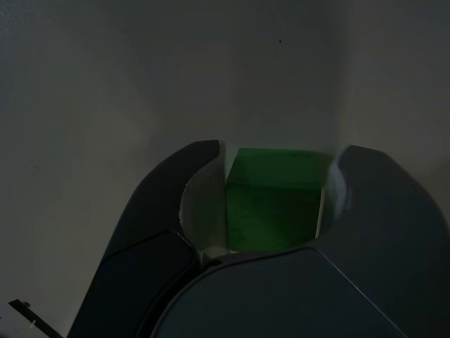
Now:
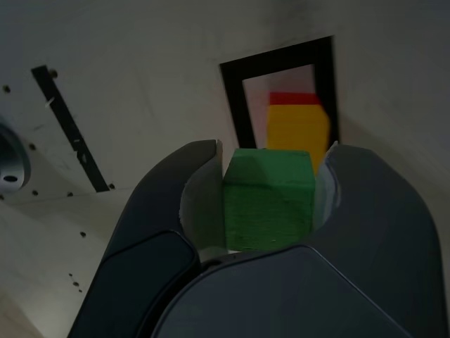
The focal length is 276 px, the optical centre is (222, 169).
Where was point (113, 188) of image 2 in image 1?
out of view
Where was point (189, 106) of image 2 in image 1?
hidden
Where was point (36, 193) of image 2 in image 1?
out of view
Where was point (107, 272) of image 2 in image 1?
on the gripper
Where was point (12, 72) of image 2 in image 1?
out of view
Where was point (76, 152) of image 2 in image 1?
out of view
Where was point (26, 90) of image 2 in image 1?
[11, 317]
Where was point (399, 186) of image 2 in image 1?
on the gripper
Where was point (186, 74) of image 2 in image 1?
hidden
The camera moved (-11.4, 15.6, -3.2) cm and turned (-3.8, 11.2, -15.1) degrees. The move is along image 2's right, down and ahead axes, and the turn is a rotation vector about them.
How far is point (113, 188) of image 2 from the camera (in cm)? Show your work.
Same point in image 1: out of view, so can't triangulate
Depth by eye ≈ 33.3 cm
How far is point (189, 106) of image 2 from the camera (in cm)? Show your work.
Same point in image 1: hidden, so can't triangulate
Depth by eye ≈ 26.9 cm
